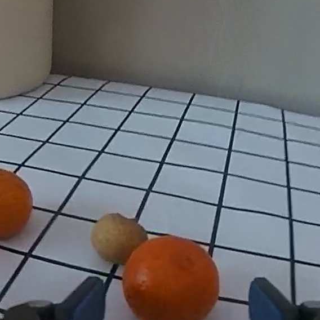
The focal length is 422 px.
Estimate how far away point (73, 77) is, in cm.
44.7
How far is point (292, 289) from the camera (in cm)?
21.5
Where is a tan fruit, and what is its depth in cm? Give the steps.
Pixel: (117, 236)
Edge pixels: (99, 255), (133, 218)
Size in pixels = √((133 - 99)² + (255 - 218)²) = 50 px
Real size ≈ 2.6 cm
Depth = focal length · real size / size in pixels = 422 · 2.6 / 50 = 21.9 cm
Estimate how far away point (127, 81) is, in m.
0.46
